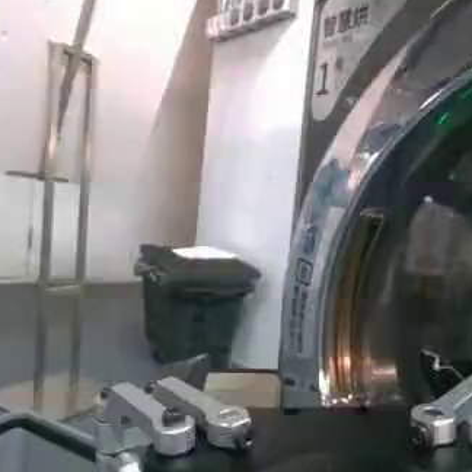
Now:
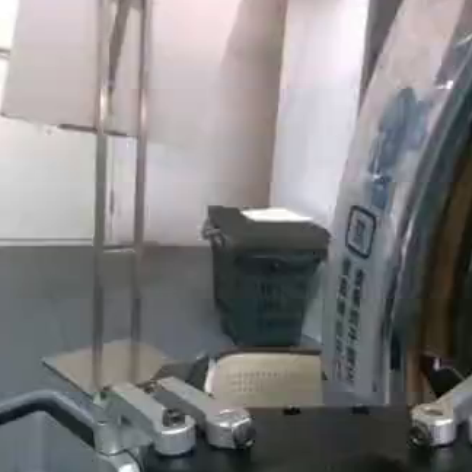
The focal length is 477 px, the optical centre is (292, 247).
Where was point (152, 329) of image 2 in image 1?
[88, 362]
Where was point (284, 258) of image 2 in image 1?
[214, 291]
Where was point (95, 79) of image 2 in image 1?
[43, 131]
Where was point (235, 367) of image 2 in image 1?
hidden
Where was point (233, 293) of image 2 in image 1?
[167, 325]
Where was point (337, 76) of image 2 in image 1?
[259, 131]
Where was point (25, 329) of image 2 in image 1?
out of view
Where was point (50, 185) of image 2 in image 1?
out of view
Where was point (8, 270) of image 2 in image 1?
out of view
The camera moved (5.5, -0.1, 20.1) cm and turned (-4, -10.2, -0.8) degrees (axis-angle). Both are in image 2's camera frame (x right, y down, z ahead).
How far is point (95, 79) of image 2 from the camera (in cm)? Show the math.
Match in image 1: (43, 131)
Lens distortion: small
Without the rotation = (43, 131) rotated by (4, 10.2, 0.8) degrees = (141, 102)
Shift in x = 141 - 95 = 46 px
Pixels from centre = 141 - 292 = -151 px
Depth = (focal length * move right - pixels from centre * move ahead) / shift = (477 * 5.5 - (-151) * 20.1) / 46 = (2623.5 - (-3035.1)) / 46 = 5658.6 / 46 = 123.0 cm
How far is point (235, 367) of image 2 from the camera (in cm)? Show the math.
Match in image 1: hidden, so can't triangulate
Depth ≈ 101.1 cm
